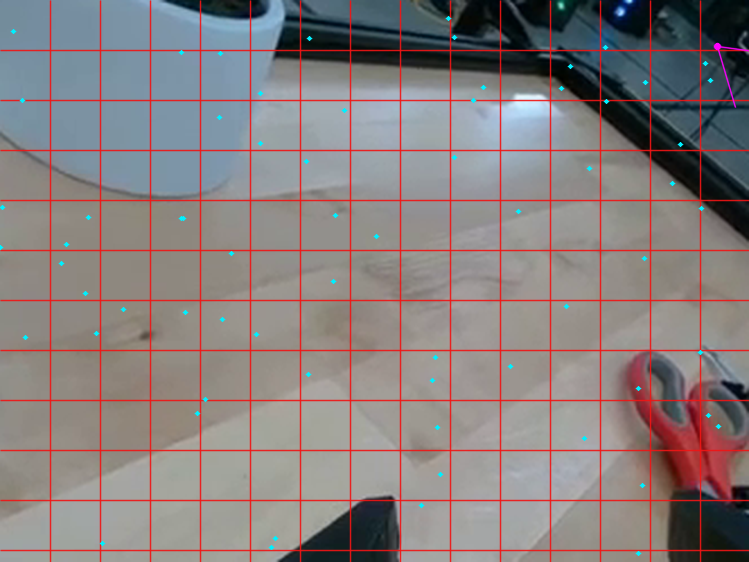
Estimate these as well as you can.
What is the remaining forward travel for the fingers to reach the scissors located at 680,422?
Around 22.0 cm
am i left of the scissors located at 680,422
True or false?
True
